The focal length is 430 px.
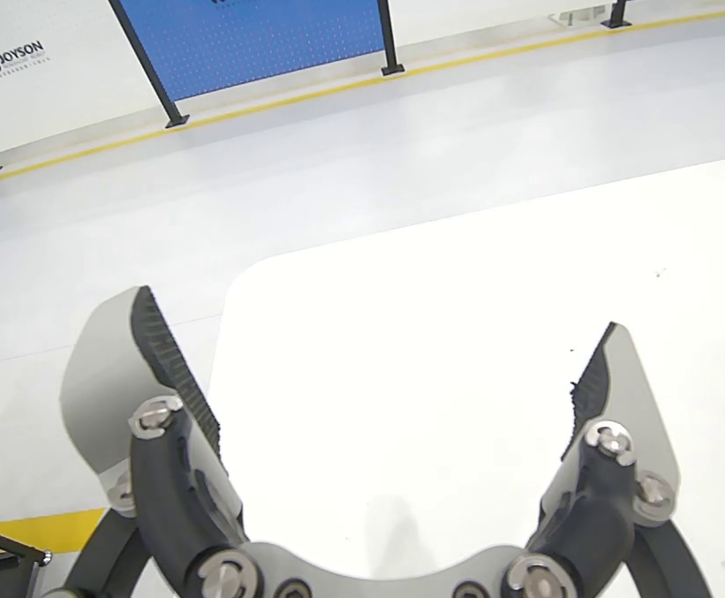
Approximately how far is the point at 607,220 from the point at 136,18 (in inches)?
109.14

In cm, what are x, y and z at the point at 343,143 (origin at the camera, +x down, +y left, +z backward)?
(-75.1, 8.9, -206.1)

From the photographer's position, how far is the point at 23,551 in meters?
0.98

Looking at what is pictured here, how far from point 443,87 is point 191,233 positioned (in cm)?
154.5

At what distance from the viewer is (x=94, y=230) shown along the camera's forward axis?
1.95 m

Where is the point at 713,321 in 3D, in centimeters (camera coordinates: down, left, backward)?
(1.7, -26.1, -29.5)

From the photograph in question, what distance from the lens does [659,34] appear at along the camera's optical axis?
89.94 inches

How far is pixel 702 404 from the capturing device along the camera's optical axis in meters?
0.26

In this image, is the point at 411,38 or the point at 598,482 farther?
the point at 411,38

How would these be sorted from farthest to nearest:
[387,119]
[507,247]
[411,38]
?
[411,38]
[387,119]
[507,247]

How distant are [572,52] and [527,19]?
1.310 feet

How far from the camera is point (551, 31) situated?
101.14 inches

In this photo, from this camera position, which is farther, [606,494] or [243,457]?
[243,457]

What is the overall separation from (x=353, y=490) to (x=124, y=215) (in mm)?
2119

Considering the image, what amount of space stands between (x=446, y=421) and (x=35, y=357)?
1.69 m

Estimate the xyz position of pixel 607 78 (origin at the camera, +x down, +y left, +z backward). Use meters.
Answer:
(-1.099, -1.214, -2.025)

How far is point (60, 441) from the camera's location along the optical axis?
1.22 meters

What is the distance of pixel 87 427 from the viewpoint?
96 millimetres

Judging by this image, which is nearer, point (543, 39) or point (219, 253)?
point (219, 253)

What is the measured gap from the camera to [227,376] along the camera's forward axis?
35.0 centimetres

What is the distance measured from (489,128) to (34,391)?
2036mm

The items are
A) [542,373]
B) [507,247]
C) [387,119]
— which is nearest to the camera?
[542,373]

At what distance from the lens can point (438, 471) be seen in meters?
0.27
